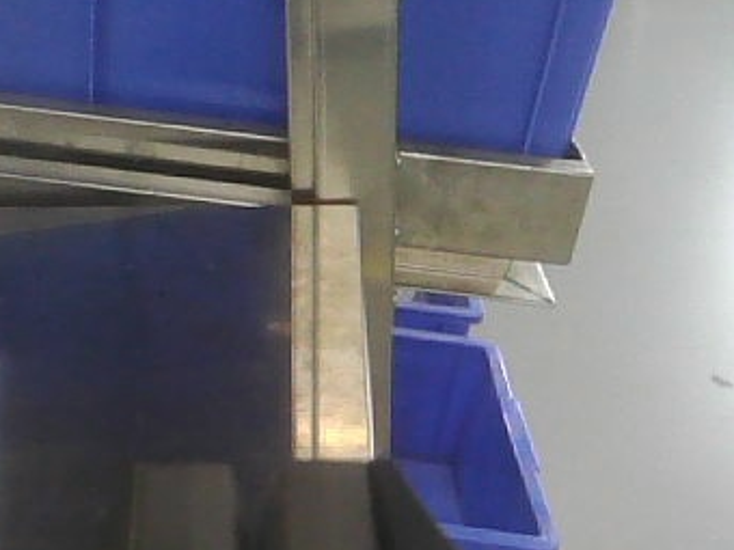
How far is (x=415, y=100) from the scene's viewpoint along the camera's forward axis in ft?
2.250

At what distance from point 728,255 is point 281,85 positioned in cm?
168.6

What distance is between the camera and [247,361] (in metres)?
0.493

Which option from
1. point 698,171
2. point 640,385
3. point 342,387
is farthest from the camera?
point 698,171

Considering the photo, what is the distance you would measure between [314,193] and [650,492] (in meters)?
1.062

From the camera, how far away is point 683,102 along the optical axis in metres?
2.963

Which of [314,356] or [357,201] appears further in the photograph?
[357,201]

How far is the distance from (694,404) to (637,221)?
0.673m

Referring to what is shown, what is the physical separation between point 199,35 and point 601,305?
1.458 meters

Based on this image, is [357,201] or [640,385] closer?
[357,201]

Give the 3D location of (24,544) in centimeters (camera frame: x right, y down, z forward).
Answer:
(-12.4, 9.8, 38.0)

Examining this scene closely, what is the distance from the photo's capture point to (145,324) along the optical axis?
20.49 inches

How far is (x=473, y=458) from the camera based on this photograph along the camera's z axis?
125.6 centimetres

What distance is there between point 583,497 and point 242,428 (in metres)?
1.167

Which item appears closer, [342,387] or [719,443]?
[342,387]

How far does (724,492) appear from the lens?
1548 mm

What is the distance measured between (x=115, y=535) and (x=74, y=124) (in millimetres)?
595

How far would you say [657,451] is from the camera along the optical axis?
5.346ft

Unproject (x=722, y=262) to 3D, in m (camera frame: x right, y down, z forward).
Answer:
(0.682, -0.026, 2.158)

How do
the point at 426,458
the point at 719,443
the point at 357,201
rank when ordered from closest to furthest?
the point at 357,201, the point at 426,458, the point at 719,443

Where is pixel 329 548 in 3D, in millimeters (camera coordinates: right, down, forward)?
(-4, 25, 100)

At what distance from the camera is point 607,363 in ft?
6.039

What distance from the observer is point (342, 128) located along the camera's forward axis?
618 millimetres
